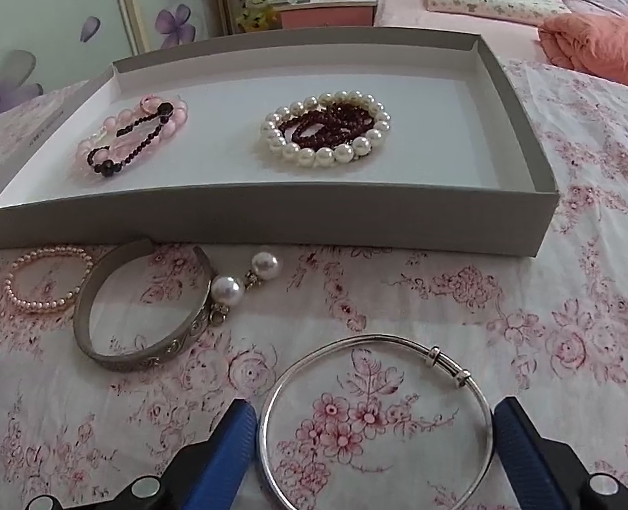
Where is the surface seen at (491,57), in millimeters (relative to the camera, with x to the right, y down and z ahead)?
(114, -139, 230)

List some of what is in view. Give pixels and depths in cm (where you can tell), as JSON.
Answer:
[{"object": "grey tray", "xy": [261, 220], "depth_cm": 15.7}, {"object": "white pearl bracelet", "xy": [326, 152]}, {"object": "wide engraved metal cuff", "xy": [144, 308], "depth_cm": 15.7}, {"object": "peach pearl bracelet", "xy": [47, 278]}]

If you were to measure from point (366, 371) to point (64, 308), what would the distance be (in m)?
0.145

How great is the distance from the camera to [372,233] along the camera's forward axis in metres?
0.153

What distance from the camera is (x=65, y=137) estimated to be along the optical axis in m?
0.277

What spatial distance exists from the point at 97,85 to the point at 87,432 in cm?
30.9

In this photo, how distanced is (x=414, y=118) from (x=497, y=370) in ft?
0.538

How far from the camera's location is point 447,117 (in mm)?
228

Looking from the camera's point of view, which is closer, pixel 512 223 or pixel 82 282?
pixel 512 223

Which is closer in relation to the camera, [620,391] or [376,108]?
[620,391]

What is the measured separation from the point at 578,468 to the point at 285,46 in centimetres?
32.8

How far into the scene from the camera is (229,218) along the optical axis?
15.8 centimetres

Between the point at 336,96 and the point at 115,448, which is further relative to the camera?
the point at 336,96

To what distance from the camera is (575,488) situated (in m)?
0.059

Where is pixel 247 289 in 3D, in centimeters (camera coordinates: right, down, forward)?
(-2.6, 1.3, 15.7)

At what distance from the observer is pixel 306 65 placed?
0.297 metres

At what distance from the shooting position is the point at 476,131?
21.5 cm

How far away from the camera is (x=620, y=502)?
5.0 centimetres
